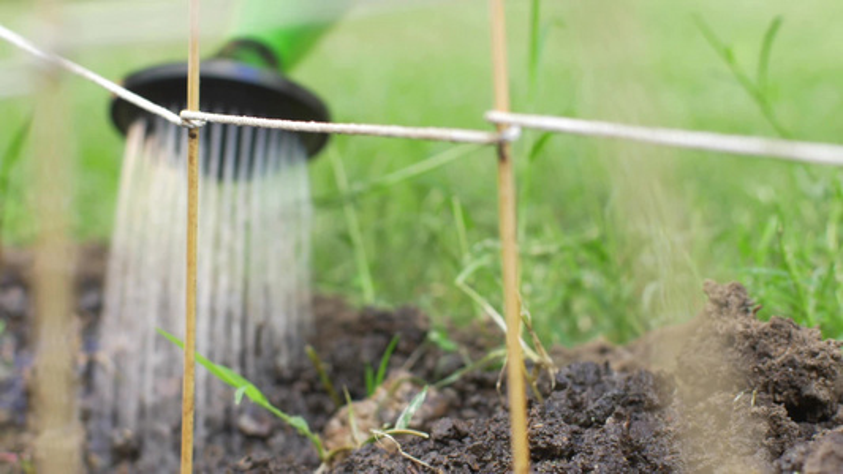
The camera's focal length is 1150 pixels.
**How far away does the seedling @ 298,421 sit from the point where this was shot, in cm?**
about 46 centimeters

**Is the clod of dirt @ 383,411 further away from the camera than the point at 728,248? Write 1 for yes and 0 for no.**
0

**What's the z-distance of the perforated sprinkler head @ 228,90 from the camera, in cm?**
about 60 centimeters

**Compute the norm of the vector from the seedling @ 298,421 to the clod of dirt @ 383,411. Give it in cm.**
about 4 centimeters

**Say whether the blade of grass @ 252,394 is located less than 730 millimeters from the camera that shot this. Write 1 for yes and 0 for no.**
1

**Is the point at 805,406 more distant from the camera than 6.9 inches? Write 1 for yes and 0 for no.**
1

